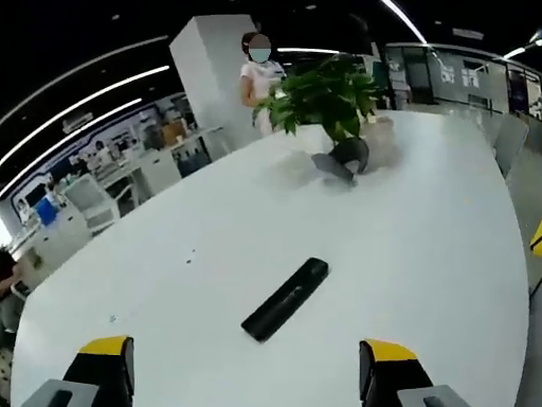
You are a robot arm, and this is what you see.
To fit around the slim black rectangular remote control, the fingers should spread thirty-nine millimetres.
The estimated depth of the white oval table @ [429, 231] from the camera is three hundred millimetres.
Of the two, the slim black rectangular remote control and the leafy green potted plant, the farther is the leafy green potted plant.
